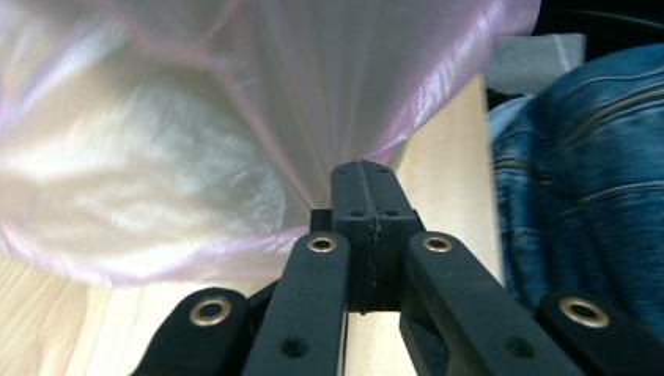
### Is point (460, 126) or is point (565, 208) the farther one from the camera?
point (460, 126)

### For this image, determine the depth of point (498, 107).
13.4 inches

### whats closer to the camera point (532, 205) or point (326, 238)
point (326, 238)

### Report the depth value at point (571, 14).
16.9 inches

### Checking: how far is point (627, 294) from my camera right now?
7.2 inches

